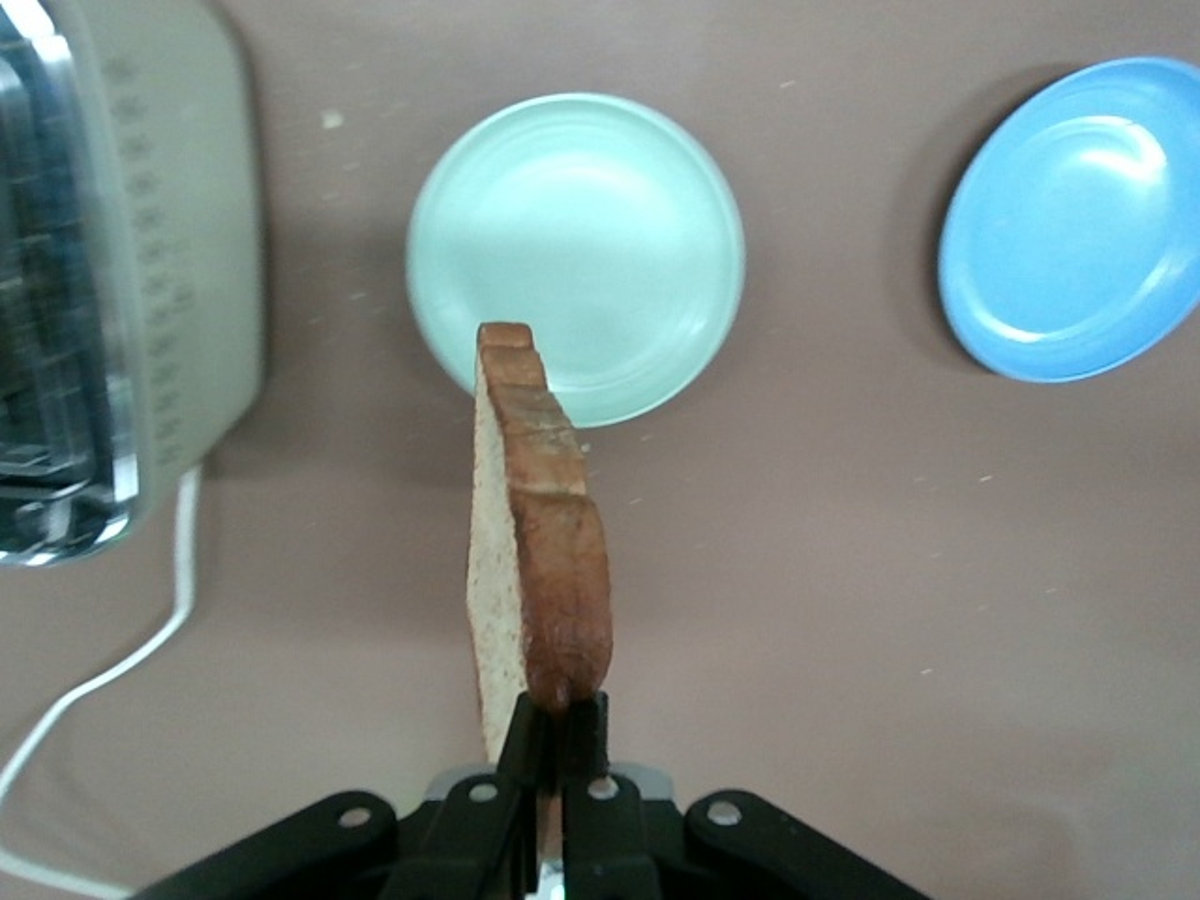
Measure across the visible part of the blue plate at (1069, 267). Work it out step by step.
Real size ~ 19.4 cm
Edges: (1069, 77), (1069, 379)
Size in pixels = 379 - 77 = 302 px
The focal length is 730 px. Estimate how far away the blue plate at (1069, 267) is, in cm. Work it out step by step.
Distance = focal length * real size / size in pixels = 730 * 19.4 / 302 = 46.9 cm
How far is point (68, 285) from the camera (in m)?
0.266
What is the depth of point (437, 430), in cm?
49.7
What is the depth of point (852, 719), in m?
0.657
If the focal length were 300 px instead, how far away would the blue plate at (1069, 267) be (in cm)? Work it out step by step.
Distance = focal length * real size / size in pixels = 300 * 19.4 / 302 = 19.3 cm
